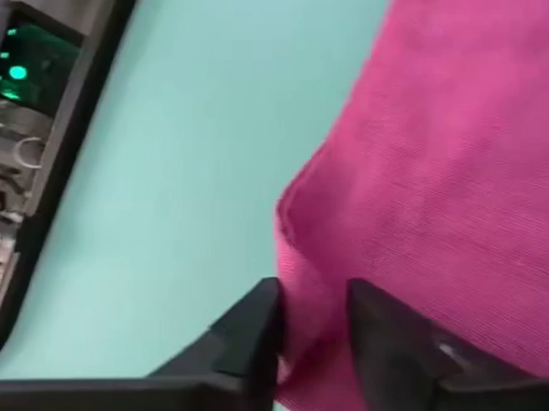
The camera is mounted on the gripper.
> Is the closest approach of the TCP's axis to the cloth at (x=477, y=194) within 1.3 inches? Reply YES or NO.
NO
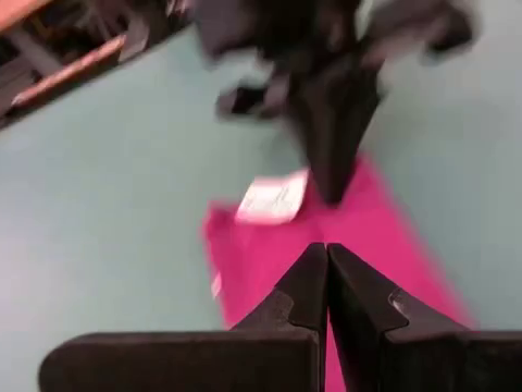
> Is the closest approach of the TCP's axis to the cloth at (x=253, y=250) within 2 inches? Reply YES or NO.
NO
